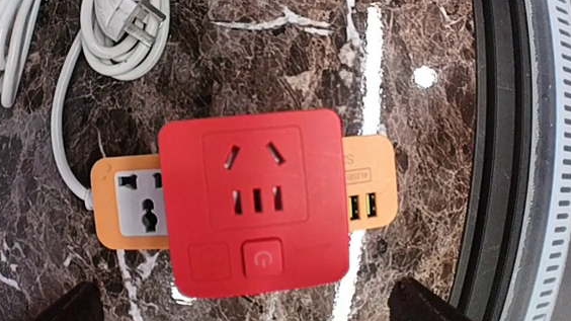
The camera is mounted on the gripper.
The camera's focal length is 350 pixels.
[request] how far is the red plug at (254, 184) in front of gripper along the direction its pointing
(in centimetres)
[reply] 2.7
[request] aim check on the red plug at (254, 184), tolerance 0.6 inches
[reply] no
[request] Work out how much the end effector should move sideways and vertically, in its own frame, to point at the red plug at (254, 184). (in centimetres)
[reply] 0.1 to the right / 2.5 up
